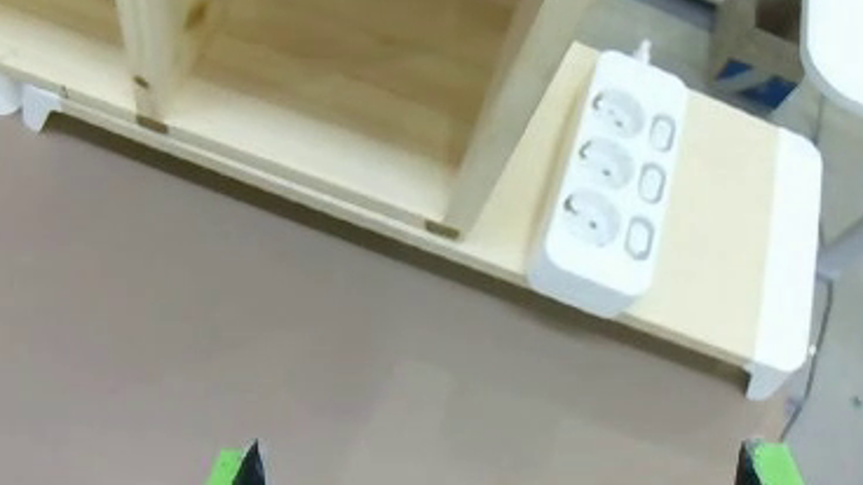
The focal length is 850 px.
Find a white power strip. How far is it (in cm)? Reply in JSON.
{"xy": [606, 219], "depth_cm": 50.3}
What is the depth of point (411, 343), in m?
0.538
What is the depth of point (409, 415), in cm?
51.9
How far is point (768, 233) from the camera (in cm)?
58.4
